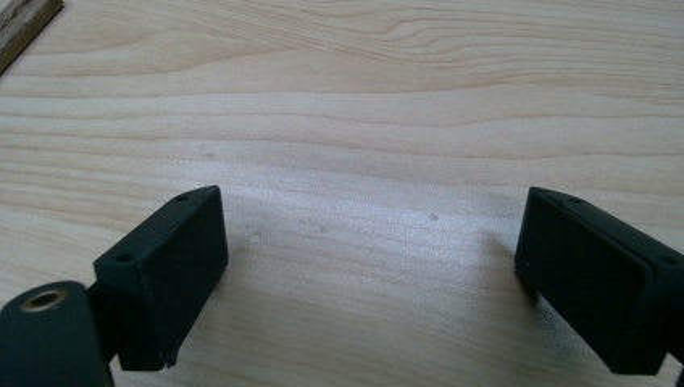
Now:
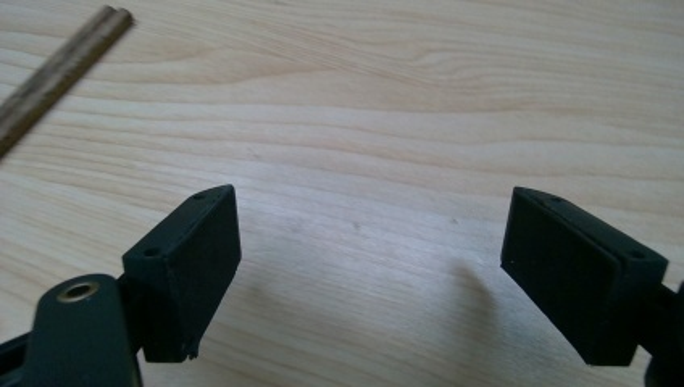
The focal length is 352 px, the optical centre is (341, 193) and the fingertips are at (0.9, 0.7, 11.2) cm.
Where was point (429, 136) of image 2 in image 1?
[404, 119]
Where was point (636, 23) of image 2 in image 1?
out of view
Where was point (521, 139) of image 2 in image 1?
[507, 117]
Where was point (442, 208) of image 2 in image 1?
[420, 203]
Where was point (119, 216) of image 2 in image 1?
[51, 236]
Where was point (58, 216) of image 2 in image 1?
out of view
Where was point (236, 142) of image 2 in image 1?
[185, 140]
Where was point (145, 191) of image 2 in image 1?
[81, 204]
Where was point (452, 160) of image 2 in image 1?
[430, 146]
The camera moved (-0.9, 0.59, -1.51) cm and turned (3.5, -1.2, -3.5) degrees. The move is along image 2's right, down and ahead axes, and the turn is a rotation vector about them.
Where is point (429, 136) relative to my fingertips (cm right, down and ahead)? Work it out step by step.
Same point in image 1: (404, 119)
Lens distortion: small
With the camera's turn undone = (404, 119) rotated by (-3.5, 1.2, 3.5) degrees = (415, 145)
Disparity in x = 415 - 429 = -14 px
Pixels from centre = 415 - 341 = 74 px
Depth = (focal length × move right - pixels from centre × move ahead) / disparity = (352 × (-0.9) - 74 × (-1.51)) / (-14) = (-316.8 - (-111.74)) / (-14) = -205.06 / (-14) = 14.6 cm
Right of the camera = (x - centre x) × depth / focal length = (429 - 341) × 14.6 / 352 = 3.6 cm
Down from the camera = (y - centre y) × depth / focal length = (136 - 193) × 14.6 / 352 = -2.4 cm
From the fingertips = (right, down, depth) - fingertips = (3.6, -2.4, 14.6) - (0.9, 0.7, 11.2) = (2.7, -3.1, 3.4) cm
Between the fingers? no
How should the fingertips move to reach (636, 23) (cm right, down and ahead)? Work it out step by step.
Same point in image 1: out of view, so can't triangulate
Depth by eye ≈ 17.8 cm
Right of the camera ≈ 15.1 cm
Down from the camera ≈ -8.7 cm
From the fingertips = (right, down, depth) - fingertips = (15.1, -8.7, 17.8) - (0.9, 0.7, 11.2) = (14.2, -9.4, 6.6) cm
Between the fingers? no
